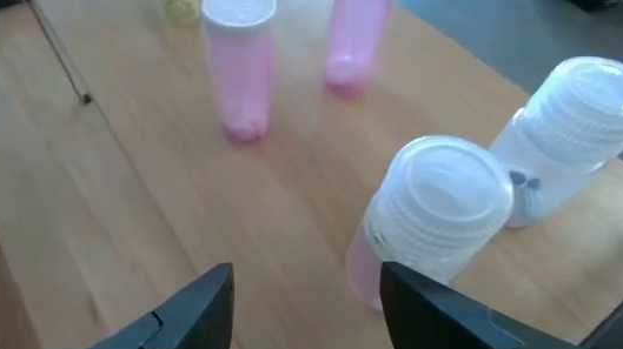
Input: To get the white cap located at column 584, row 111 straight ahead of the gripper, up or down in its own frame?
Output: To aim directly at the white cap located at column 584, row 111, the end effector must shift, in its own frame, up.
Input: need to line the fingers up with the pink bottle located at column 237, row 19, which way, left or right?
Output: For alignment with the pink bottle located at column 237, row 19, the direction of travel is left.
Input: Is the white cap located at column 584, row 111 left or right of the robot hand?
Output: The lateral correction needed for the white cap located at column 584, row 111 is to the right.
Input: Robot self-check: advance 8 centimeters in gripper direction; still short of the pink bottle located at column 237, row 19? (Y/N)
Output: N
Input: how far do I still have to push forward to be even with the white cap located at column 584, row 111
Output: Along where the gripper points, the separation between its tips and the white cap located at column 584, row 111 is 1.2 inches.
